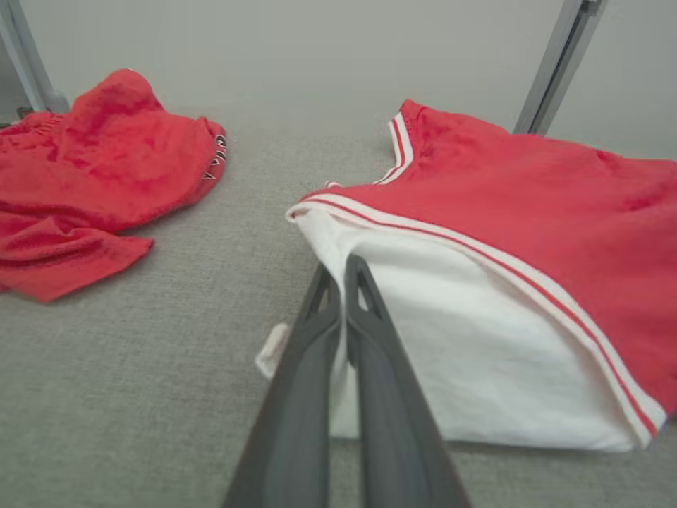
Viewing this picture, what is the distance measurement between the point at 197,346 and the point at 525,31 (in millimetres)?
679

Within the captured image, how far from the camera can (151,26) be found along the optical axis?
624 mm

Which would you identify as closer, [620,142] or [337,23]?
[337,23]

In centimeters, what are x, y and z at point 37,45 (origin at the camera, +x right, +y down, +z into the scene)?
(-61.1, -42.2, 67.3)

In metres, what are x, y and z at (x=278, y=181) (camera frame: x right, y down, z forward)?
(-0.046, -0.056, 0.266)

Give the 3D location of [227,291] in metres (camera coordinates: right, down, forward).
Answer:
(-0.059, 0.020, 0.187)

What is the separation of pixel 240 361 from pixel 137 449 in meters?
0.050

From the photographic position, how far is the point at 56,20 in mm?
636

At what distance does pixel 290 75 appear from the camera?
2.129 feet

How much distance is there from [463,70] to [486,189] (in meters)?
0.483

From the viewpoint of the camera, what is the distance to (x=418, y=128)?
0.975ft

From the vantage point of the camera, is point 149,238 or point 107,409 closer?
point 107,409

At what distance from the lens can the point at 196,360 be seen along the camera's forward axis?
16.1 centimetres

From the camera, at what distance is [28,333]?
168 millimetres

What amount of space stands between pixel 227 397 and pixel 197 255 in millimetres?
89

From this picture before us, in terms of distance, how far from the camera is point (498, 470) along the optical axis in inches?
5.20

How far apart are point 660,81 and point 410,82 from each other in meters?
0.441

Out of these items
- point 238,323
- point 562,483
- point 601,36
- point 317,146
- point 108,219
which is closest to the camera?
point 562,483

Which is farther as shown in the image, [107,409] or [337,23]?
[337,23]

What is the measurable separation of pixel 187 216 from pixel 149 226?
0.92 inches

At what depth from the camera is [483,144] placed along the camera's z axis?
27.0cm

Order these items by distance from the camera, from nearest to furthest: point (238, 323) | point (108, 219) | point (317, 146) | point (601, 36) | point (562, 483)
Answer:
1. point (562, 483)
2. point (238, 323)
3. point (108, 219)
4. point (317, 146)
5. point (601, 36)

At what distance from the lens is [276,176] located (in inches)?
10.68
